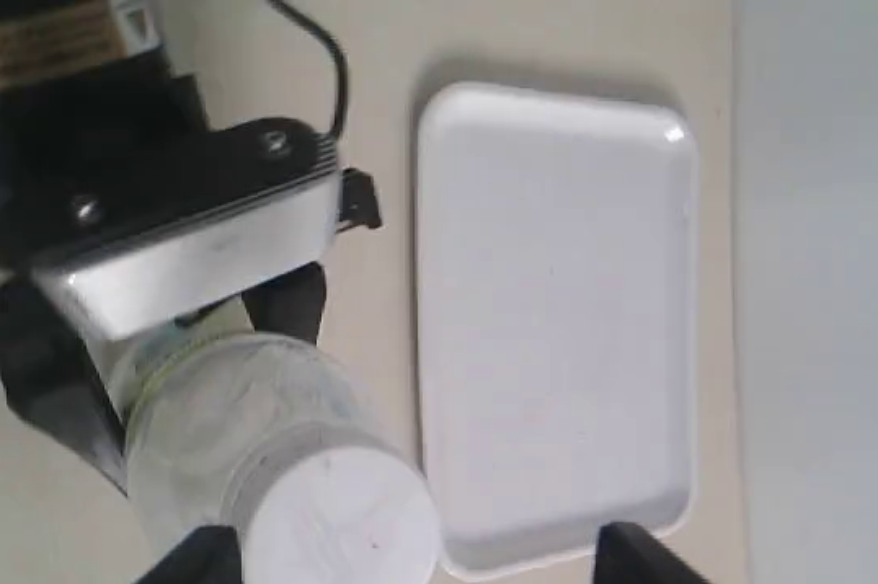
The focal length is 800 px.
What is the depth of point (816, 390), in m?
0.496
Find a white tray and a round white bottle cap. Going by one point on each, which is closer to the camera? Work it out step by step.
White tray: at (557, 199), depth ≈ 45.4 cm
Round white bottle cap: at (340, 537), depth ≈ 15.0 cm
Comparison: 15.0 < 45.4
Answer: round white bottle cap
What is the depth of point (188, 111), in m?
0.226
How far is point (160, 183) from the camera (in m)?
0.187
